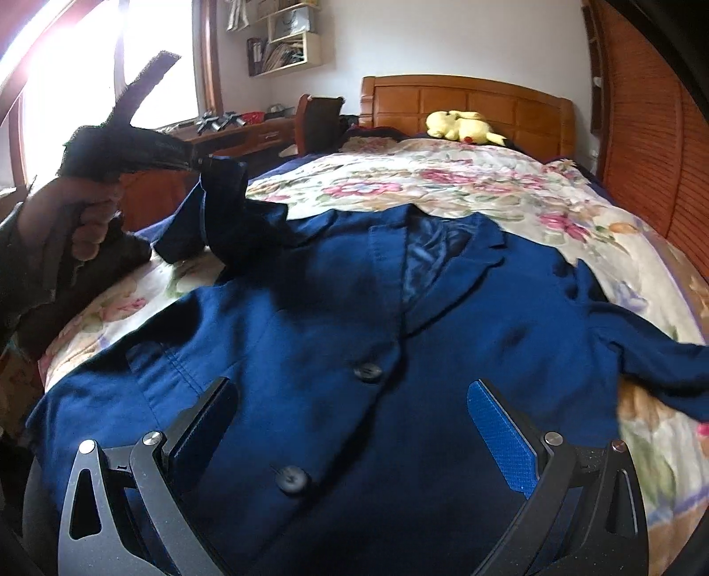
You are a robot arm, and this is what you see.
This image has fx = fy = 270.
Operator: Checking: how far is the wooden headboard near 465,102 from my camera right now in m?
Robot: 1.155 m
Operator: Let me know the depth of the floral bedspread near 443,177. (in m)
Robot: 0.749 m
Operator: Do you think the yellow plush toy near 461,126 or the dark blue blazer near 355,337 is closer to the camera?
Robot: The dark blue blazer
Operator: What's the camera-distance offset of pixel 492,292 beyond pixel 454,443 in m?
Robot: 0.114 m
Operator: Is the gap between the camera and the wooden desk near 231,133 smaller than 0.49 m? Answer yes or no.
Robot: No
